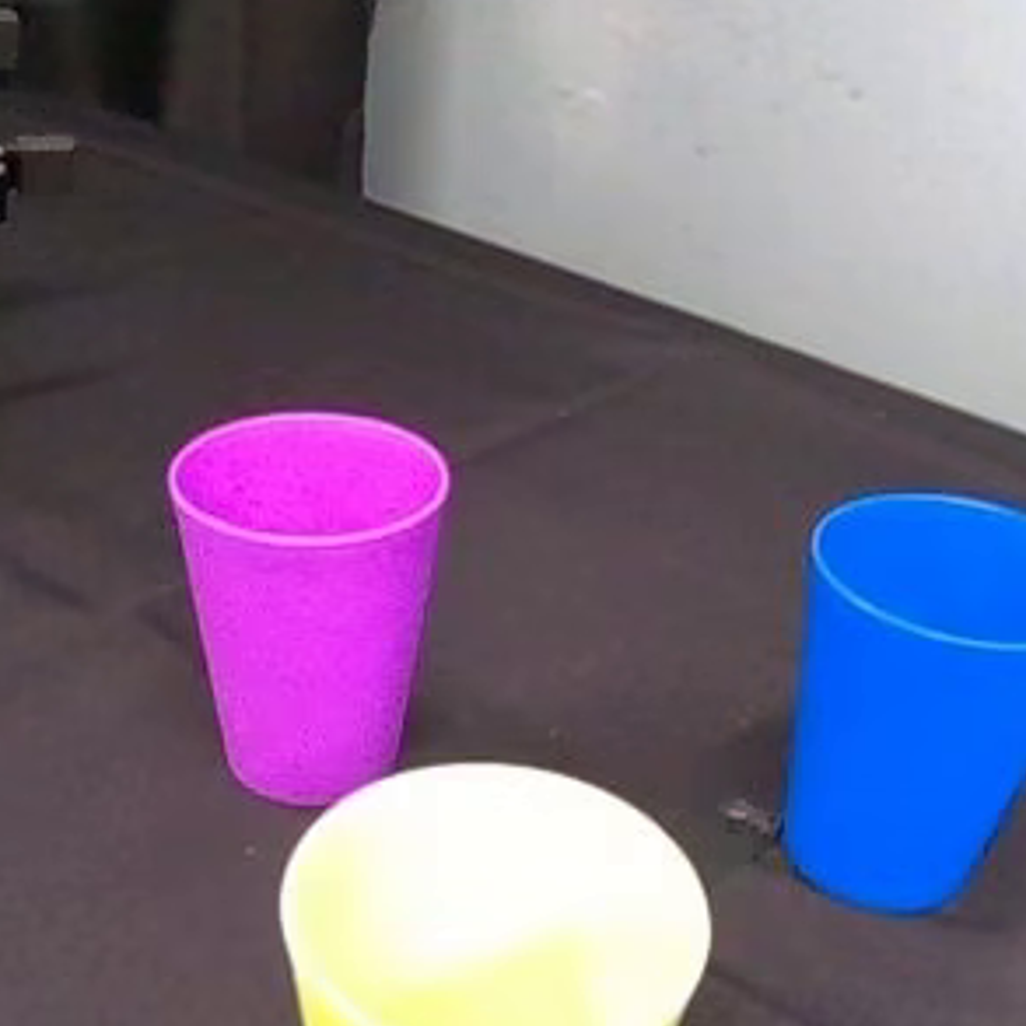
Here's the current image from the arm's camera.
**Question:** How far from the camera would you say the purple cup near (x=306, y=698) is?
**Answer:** 0.319 meters

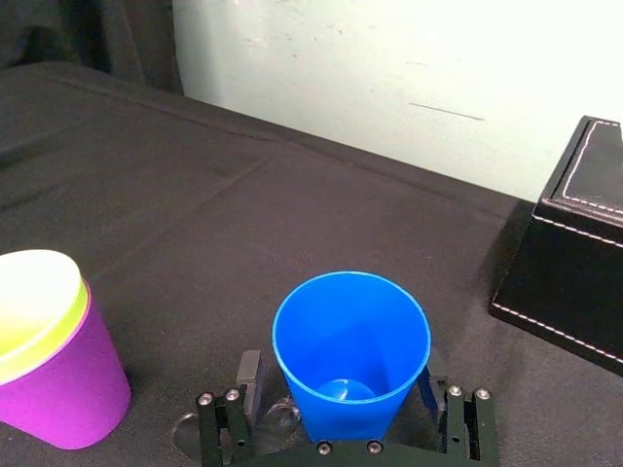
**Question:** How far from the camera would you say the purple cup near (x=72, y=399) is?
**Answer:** 0.167 meters

